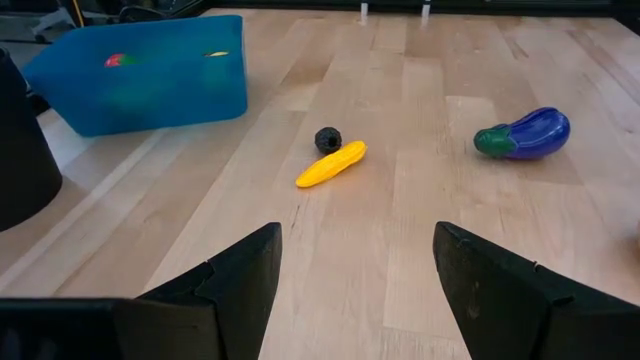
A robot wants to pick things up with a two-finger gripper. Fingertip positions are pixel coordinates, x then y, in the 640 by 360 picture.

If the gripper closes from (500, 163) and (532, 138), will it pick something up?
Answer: No

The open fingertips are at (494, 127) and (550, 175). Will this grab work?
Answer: Yes

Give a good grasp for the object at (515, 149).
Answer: [[502, 121], [596, 163]]

